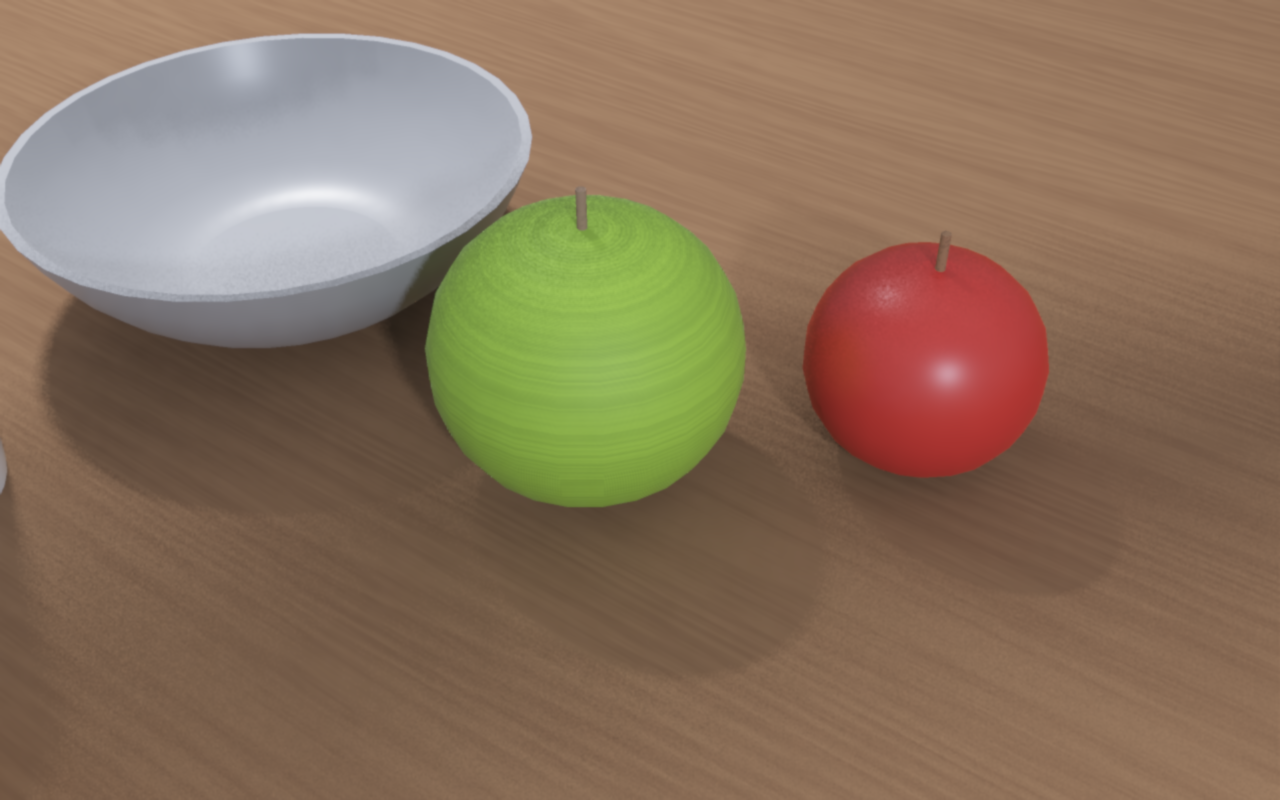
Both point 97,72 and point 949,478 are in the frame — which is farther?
point 97,72

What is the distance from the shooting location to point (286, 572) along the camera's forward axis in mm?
312

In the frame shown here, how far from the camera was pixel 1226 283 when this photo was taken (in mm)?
402

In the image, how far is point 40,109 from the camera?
19.29 inches

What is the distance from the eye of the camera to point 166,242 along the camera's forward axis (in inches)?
16.13

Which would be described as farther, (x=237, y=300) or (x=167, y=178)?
(x=167, y=178)

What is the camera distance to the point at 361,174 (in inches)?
17.17

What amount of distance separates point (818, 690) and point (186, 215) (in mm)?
263

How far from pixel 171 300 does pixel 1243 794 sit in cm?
27.1

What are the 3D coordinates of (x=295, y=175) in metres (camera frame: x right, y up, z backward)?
(-0.118, 0.077, -0.437)

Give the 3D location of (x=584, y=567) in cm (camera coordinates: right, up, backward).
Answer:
(-1.4, -4.1, -31.3)

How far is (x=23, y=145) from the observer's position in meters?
0.38

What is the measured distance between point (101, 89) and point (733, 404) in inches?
9.46

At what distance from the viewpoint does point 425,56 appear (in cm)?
42.7

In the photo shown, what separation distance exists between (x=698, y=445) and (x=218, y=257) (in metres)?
0.19

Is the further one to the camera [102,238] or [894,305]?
[102,238]

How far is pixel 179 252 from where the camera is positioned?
1.339 ft
